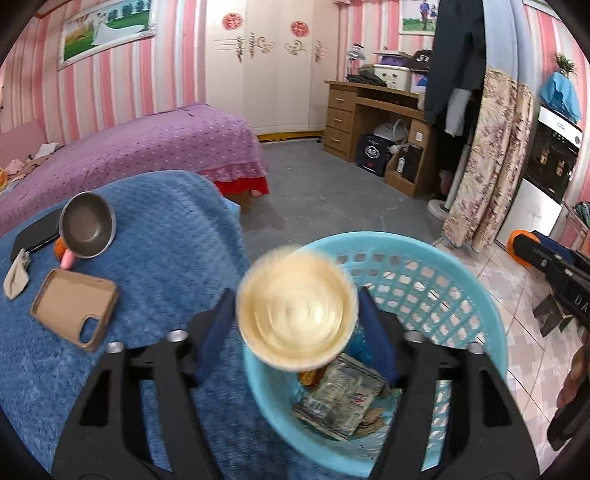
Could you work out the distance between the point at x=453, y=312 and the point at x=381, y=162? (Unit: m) 1.716 m
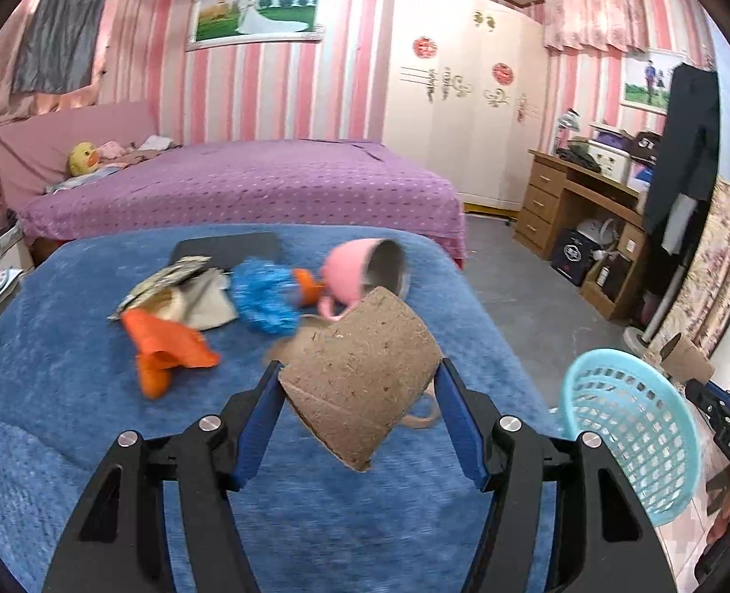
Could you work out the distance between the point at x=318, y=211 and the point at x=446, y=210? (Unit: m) 0.460 m
